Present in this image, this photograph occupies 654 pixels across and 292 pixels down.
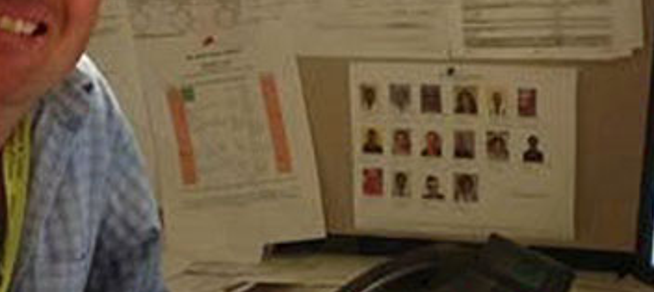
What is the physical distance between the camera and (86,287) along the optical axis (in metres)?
1.40

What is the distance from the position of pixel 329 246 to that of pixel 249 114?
0.66 feet

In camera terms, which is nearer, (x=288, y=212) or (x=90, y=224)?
(x=90, y=224)

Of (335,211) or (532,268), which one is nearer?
(532,268)

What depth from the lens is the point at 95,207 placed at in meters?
1.34

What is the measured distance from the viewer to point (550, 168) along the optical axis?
1.59 metres

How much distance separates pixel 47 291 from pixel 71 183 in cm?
11

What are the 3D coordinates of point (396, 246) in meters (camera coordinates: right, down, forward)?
(0.09, 0.12, 1.69)

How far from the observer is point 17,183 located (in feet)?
4.12

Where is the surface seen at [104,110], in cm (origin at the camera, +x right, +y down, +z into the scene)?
(-23, -4, 136)

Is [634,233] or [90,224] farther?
[634,233]

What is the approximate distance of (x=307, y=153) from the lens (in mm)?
1668

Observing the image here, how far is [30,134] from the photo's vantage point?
128 centimetres

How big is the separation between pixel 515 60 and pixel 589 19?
0.32 ft

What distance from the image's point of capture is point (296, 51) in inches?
64.4

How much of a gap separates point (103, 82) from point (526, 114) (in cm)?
50

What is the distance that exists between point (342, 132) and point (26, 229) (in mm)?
512

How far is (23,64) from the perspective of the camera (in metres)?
1.13

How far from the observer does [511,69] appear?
1.57 meters

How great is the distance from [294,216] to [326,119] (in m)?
0.13

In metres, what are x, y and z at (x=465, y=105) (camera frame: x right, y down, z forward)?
(0.16, -0.05, 1.59)
